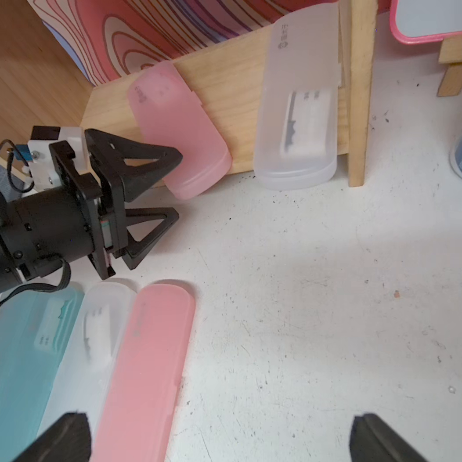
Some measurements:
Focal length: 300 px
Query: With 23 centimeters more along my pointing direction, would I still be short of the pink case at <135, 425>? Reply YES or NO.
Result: NO
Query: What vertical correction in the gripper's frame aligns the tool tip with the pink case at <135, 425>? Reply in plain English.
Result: Shift 17.9 centimeters down.
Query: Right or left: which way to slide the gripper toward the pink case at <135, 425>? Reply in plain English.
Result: It's left for the pink case at <135, 425>.
